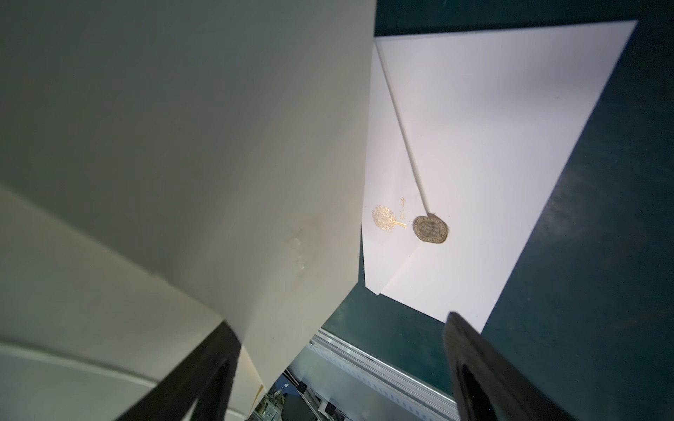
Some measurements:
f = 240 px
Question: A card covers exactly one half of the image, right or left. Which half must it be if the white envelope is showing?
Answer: left

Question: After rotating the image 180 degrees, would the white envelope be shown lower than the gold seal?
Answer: yes

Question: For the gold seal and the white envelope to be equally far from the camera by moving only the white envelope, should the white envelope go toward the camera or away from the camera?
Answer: away from the camera

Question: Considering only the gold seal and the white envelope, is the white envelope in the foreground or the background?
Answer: the foreground

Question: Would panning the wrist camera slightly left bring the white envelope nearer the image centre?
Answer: no

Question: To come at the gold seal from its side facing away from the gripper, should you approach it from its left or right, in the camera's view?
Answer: right

